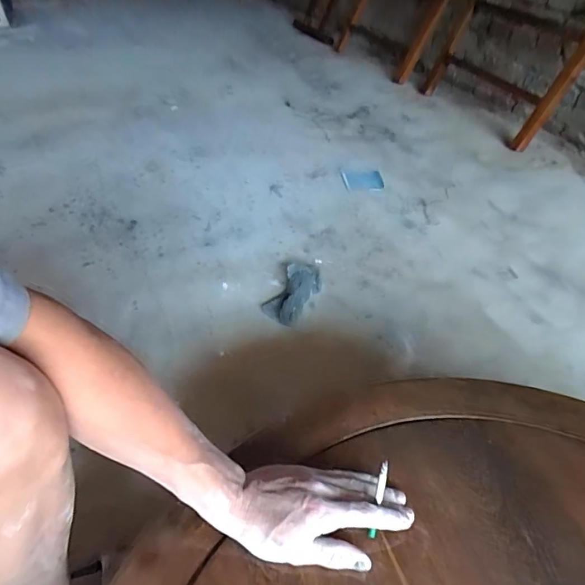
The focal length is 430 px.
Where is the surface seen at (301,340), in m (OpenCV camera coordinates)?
(0.018, 0.101, 0.893)

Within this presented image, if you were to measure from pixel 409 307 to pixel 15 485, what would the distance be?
85.3cm

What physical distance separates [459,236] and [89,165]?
48.07 inches

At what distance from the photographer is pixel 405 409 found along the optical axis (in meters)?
0.51

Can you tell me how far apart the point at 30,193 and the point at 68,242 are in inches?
12.11

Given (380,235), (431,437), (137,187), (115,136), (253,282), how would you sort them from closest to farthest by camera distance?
1. (431,437)
2. (253,282)
3. (380,235)
4. (137,187)
5. (115,136)

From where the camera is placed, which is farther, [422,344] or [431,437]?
[422,344]

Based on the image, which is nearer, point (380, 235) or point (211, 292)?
point (211, 292)

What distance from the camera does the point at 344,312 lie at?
3.151 ft

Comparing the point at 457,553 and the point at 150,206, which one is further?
the point at 150,206

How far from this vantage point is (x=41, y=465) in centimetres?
30.1

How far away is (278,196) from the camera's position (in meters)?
1.29

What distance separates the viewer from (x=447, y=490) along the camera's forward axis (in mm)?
439

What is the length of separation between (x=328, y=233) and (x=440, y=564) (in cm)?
88.6

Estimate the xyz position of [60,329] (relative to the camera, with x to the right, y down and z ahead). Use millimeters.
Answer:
(-178, 29, 328)

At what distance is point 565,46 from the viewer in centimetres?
144.3

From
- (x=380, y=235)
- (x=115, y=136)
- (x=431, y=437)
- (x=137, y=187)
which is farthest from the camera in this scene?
(x=115, y=136)

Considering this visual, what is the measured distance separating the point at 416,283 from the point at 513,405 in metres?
0.55

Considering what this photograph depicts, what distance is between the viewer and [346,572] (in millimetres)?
388

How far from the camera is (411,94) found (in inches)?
77.56

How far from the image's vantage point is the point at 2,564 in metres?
0.33

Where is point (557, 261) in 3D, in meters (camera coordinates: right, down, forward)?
(0.669, -0.078, 1.077)

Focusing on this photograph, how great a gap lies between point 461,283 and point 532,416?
576 mm
